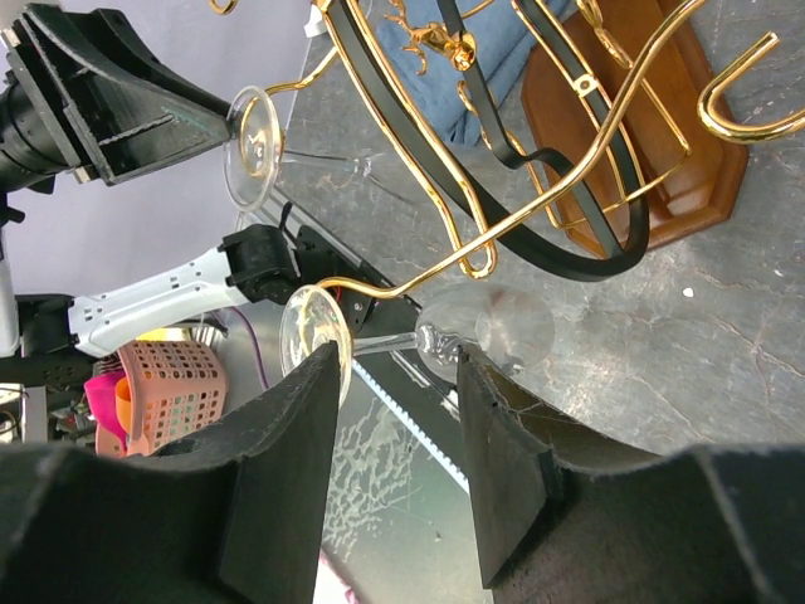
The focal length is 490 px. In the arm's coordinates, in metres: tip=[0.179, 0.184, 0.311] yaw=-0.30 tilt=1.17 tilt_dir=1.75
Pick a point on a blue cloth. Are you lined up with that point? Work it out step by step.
Blue cloth: pixel (505, 38)
Going straight down, the gripper lands at: (697, 345)
Gap right in the image ≈ -0.138 m
Gap up in the image ≈ 0.281 m
Image right, in the arm's axes = (cos(yaw), sin(yaw)) = (cos(-0.30), sin(-0.30)) = (0.955, -0.296)
Image up, in the arm's axes = (-sin(yaw), cos(yaw)) = (0.296, 0.955)
Move = gap right × image right + gap up × image up = -0.138 × (0.955, -0.296) + 0.281 × (0.296, 0.955) = (-0.049, 0.309) m
Target = tip + move = (0.179, 0.184) + (-0.049, 0.309) = (0.130, 0.493) m
Length of the move = √((-0.049)² + 0.309²) = 0.313 m
Lined up (within 0.02 m)? 0.313 ≥ 0.02, so no
